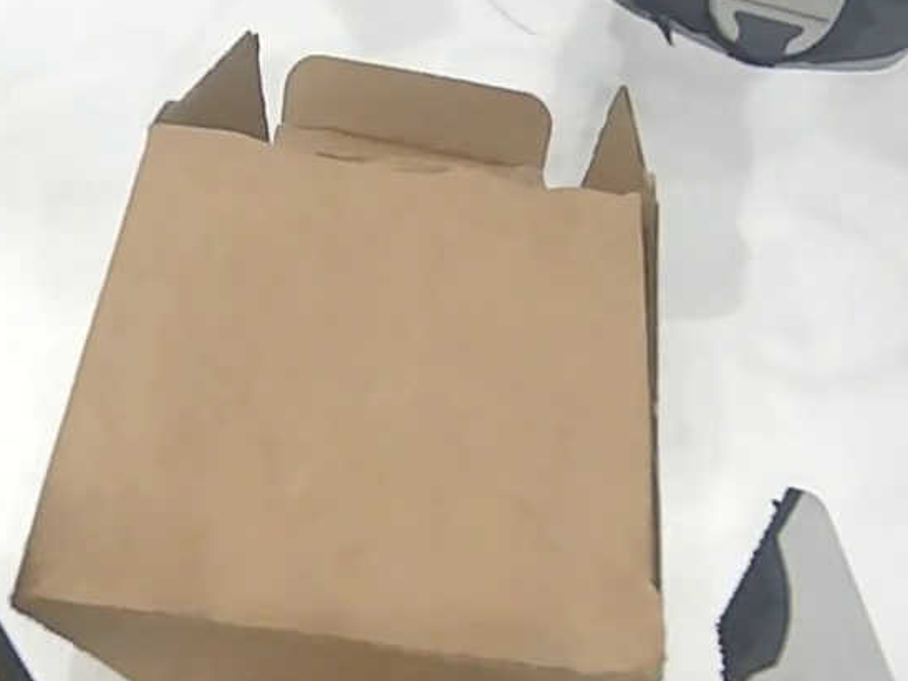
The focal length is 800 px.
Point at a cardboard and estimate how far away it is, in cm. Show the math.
Pixel: (355, 461)
Opposite edges: (86, 345), (656, 435)
Span in the image = √((656 − 86)² + (435 − 345)²) = 577 px
Real span ≈ 8.0 cm
Distance = focal length × real span ÷ span in the image = 800 × 8.0 ÷ 577 = 11.1 cm
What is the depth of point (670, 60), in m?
0.26
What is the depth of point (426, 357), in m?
0.11
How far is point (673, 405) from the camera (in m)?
0.21
